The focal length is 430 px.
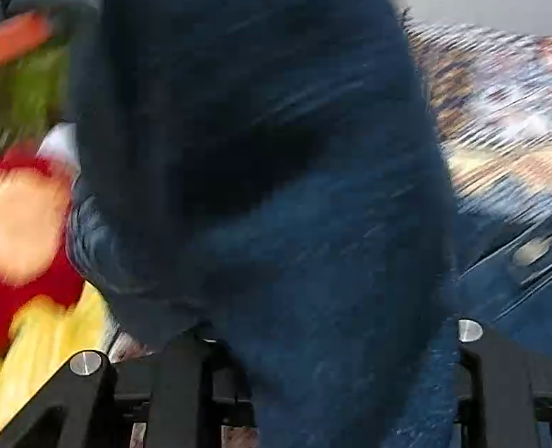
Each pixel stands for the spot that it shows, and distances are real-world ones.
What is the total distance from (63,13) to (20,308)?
1.25m

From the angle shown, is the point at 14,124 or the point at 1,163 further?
the point at 14,124

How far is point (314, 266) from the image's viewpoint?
0.218ft

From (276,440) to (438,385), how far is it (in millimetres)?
33

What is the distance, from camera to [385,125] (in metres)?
0.06

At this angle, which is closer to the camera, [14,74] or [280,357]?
[280,357]

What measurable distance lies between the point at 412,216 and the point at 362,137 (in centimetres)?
1.5

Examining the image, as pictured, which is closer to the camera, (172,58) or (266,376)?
(172,58)

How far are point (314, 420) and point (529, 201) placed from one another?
0.984 ft

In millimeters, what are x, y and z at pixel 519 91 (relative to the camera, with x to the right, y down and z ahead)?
(324, -169, 493)

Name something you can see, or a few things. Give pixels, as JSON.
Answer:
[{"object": "denim jacket", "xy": [264, 80]}]

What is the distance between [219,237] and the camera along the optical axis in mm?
70

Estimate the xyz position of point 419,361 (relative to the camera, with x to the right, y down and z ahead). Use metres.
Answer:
(0.025, 0.026, 0.074)

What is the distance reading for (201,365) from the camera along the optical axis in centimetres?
8.2

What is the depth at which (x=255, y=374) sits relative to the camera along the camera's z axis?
78mm

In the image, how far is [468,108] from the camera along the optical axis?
49.7 centimetres

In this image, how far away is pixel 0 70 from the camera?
44.45 inches

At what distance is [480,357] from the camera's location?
77 millimetres
